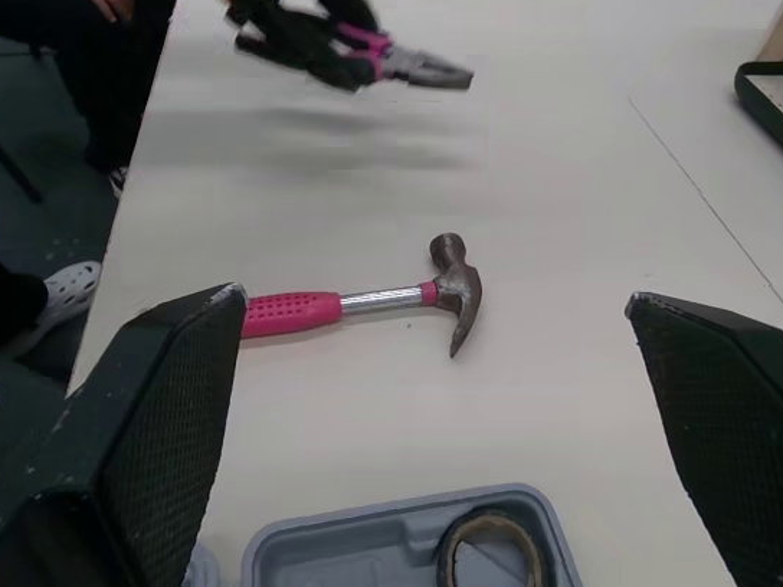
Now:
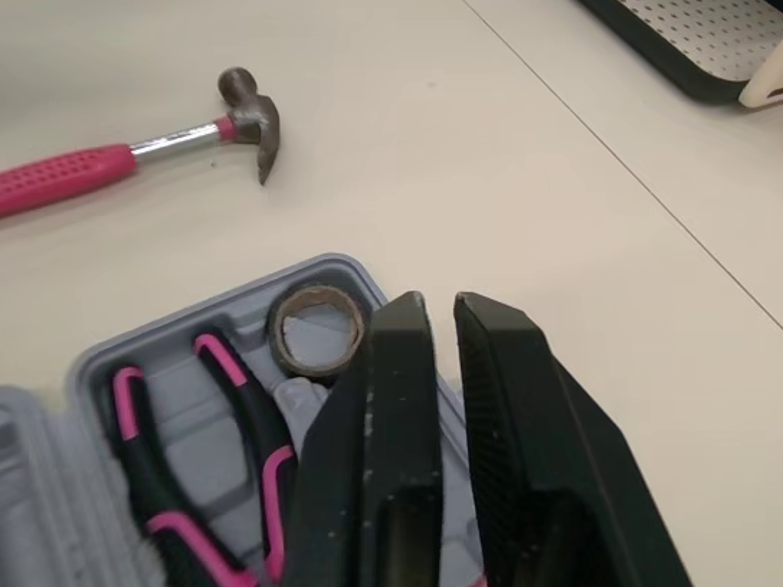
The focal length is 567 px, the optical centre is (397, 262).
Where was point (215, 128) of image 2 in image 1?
[419, 292]
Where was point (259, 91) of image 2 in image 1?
[466, 261]
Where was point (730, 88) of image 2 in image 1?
out of view
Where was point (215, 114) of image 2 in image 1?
[422, 276]
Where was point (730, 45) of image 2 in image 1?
out of view
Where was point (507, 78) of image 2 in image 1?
[733, 282]
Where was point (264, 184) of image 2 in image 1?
[452, 359]
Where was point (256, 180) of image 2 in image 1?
[447, 352]
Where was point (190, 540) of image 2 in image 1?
out of view
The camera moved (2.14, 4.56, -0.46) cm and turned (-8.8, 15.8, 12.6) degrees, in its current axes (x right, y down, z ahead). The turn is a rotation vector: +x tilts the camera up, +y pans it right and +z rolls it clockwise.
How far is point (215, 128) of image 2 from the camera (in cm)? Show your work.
Same point in image 1: (419, 292)
Lens distortion: small
Without the rotation = (419, 292) rotated by (8.8, -15.8, -12.6) degrees = (257, 216)
Parallax in y = 216 - 128 = 88 px
Pixels from centre = 216 - 262 = -46 px
Depth = (focal length * move down - pixels from centre * move ahead) / parallax = (567 * 4.56 - (-46) * (-0.46)) / 88 = (2585.52 - 21.16) / 88 = 2564.36 / 88 = 29.1 cm
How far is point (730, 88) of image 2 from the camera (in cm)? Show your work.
Same point in image 1: out of view, so can't triangulate
Depth ~ 35.7 cm
